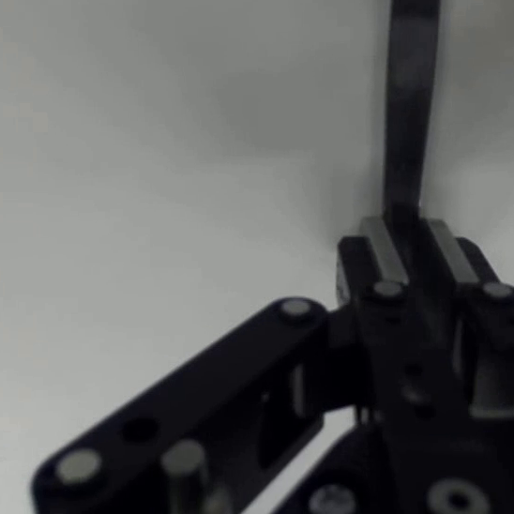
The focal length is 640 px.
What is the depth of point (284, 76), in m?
0.158
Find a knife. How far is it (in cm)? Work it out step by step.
Pixel: (414, 35)
Edges: (387, 35), (438, 39)
Span in pixels = √((438 - 387)² + (39 - 35)²) = 51 px
True span ≈ 1.2 cm
Depth = focal length · true span / span in pixels = 640 · 1.2 / 51 = 15.1 cm
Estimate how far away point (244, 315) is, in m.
0.177
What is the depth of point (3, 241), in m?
0.173
